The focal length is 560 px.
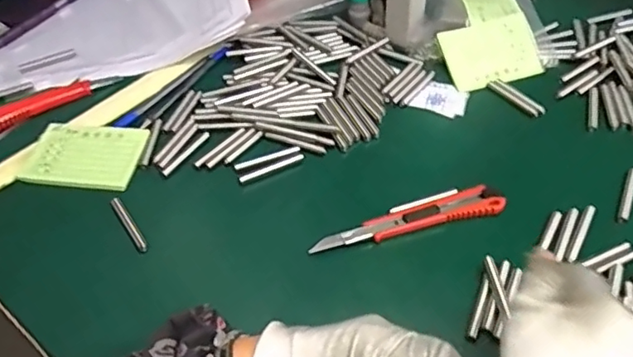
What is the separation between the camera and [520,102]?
0.524 m

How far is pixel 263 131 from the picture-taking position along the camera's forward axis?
1.667 ft

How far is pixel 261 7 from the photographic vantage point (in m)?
0.641

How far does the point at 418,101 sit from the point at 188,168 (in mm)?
225

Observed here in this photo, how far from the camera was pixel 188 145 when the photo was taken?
504 millimetres

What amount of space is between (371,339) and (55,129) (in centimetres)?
37.3

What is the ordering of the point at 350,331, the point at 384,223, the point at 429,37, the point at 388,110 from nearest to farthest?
the point at 350,331, the point at 384,223, the point at 388,110, the point at 429,37

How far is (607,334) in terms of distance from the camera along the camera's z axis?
24.6 cm

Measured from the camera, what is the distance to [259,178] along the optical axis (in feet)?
1.576

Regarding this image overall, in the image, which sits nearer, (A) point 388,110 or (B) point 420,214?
(B) point 420,214

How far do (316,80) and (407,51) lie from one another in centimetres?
11.0

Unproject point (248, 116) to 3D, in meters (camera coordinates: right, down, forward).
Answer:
(-0.063, -0.058, 0.520)

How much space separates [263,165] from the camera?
48.6 cm

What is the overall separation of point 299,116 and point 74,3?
0.385 metres

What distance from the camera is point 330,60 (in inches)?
23.08

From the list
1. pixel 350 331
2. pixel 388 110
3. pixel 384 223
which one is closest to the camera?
pixel 350 331

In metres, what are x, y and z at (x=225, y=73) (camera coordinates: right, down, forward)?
(-0.092, -0.107, 0.570)

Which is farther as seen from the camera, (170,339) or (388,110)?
(388,110)

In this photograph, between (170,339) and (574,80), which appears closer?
(170,339)

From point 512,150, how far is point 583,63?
0.156 metres

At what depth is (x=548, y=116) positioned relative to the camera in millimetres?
516

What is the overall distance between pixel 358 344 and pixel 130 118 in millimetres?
346

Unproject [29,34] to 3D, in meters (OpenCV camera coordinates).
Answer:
(-0.337, -0.169, 0.657)
